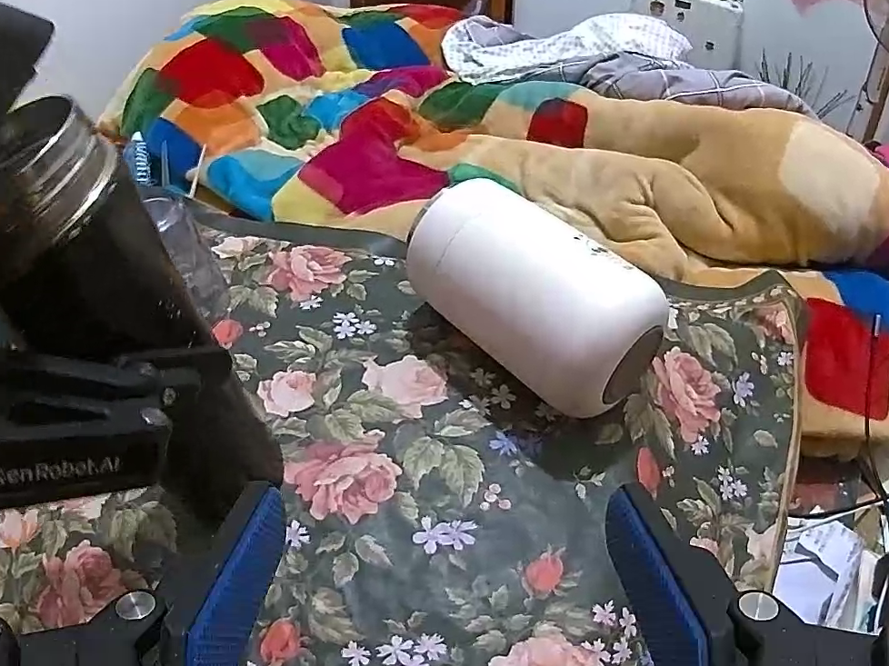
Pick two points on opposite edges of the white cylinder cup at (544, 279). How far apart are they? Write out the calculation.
Physical span ≈ 8.0 cm
Endpoints: (493, 359), (576, 230)
Span in pixels = √((576 - 493)² + (359 - 230)²) = 153 px
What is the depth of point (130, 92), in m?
0.791
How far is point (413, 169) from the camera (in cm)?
66.2
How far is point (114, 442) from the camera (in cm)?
11.3
